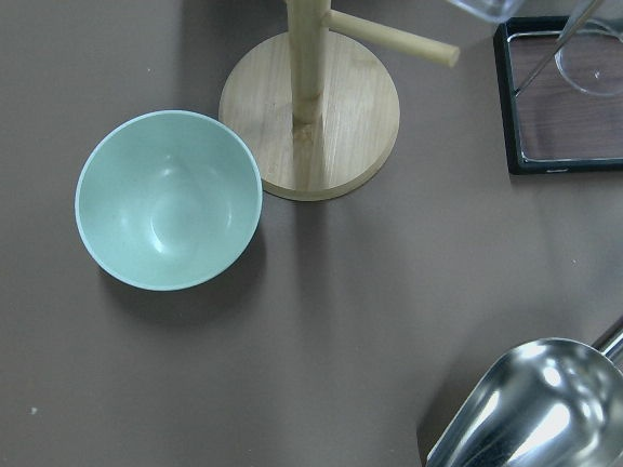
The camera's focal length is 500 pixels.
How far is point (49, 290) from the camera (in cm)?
40.7
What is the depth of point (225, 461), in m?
0.376
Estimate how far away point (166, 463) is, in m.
0.377
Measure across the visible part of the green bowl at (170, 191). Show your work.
True size: about 13.4 cm
Opposite edges: (75, 200), (261, 200)
Size in the image = 261 - 75 = 186 px
